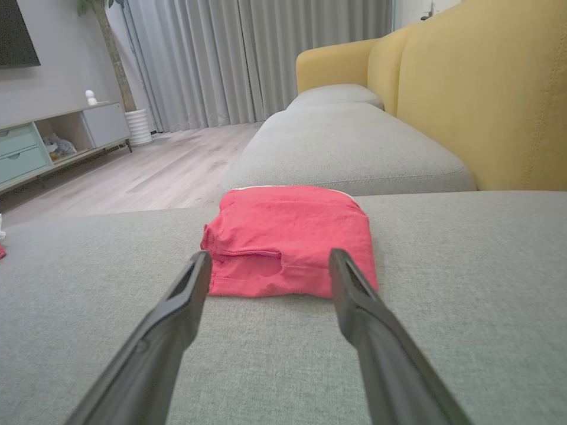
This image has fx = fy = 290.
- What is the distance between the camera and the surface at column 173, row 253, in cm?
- Roughly 31.9 centimeters
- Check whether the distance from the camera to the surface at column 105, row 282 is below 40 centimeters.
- Yep
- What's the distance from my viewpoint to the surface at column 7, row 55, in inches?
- Roughly 78.7 inches
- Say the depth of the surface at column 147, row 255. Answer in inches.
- Roughly 12.7 inches
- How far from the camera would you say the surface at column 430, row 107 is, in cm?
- Roughly 97.1 centimeters
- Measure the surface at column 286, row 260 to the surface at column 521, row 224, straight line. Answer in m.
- Roughly 0.270 meters
